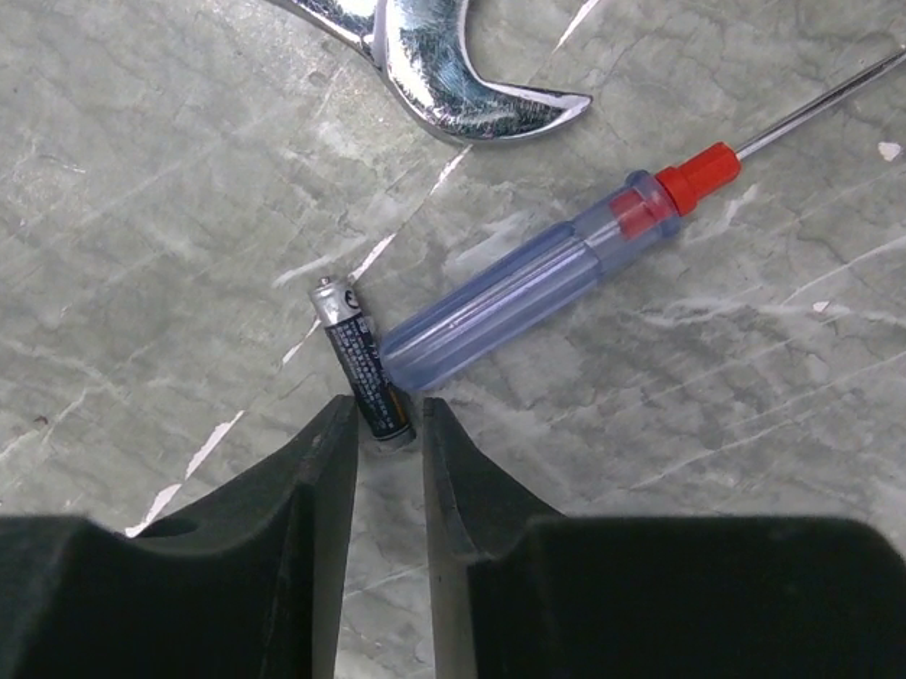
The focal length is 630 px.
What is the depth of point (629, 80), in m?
0.134
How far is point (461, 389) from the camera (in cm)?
15.2
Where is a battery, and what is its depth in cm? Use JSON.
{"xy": [360, 354], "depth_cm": 14.4}
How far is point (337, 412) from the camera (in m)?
0.129
